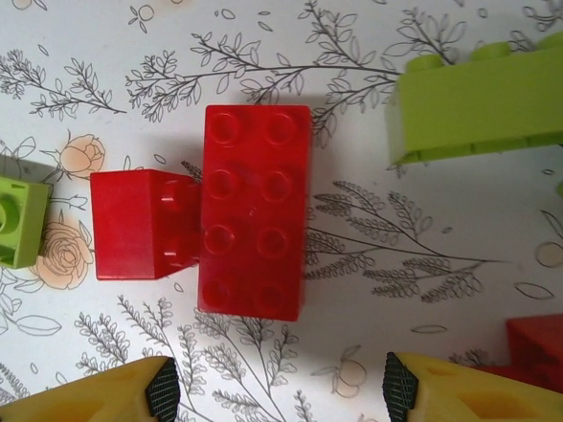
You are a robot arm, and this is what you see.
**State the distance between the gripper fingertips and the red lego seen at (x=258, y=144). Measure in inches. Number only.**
2.5

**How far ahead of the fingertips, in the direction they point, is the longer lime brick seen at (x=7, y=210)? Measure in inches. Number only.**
2.2

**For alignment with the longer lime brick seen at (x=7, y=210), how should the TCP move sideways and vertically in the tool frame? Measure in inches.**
left by 3.9; up by 0.8

